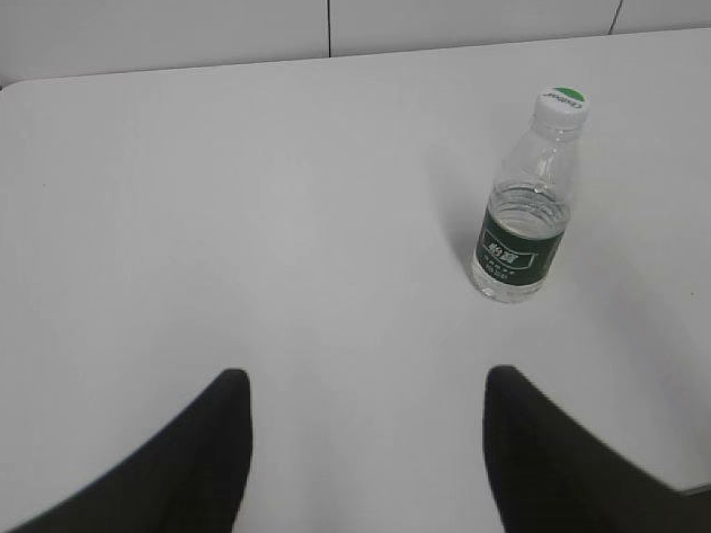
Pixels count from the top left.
<question>Which is at less depth: pixel (x=169, y=157) or the bottle located at (x=521, y=210)?</question>
<answer>the bottle located at (x=521, y=210)</answer>
<question>Estimate how far from the lens pixel (x=97, y=96) is. Measure in inches.</question>
<answer>26.2 inches</answer>
<question>How far back from the lens is pixel (x=552, y=23)? Measure in inches.</question>
<answer>28.9 inches</answer>
<question>Could you work out the distance between the bottle located at (x=521, y=210) and pixel (x=658, y=88)? Measure in inches.</question>
<answer>16.4 inches</answer>
<question>Find the difference in distance from the camera, pixel (x=476, y=67) versus pixel (x=123, y=148). Measure in inches.</question>
<answer>4.3 inches</answer>
<question>Not the pixel distance, the real one: how far is pixel (x=683, y=195) from pixel (x=552, y=23)? Measure in inches.</question>
<answer>12.9 inches</answer>
